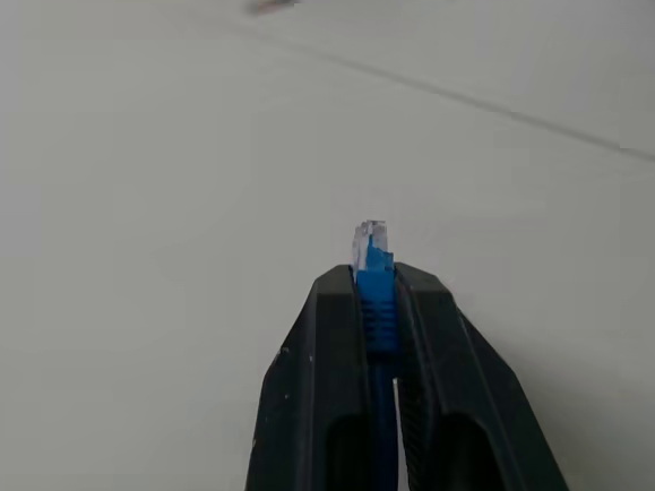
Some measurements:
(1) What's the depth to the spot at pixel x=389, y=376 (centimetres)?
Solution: 8 cm
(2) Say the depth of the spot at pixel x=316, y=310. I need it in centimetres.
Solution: 7 cm
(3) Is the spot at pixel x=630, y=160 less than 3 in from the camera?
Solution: no
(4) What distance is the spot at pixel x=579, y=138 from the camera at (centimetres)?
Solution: 17 cm
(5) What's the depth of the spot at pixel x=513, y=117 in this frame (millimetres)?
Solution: 184 mm
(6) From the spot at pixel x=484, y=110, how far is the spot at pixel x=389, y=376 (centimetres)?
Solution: 15 cm
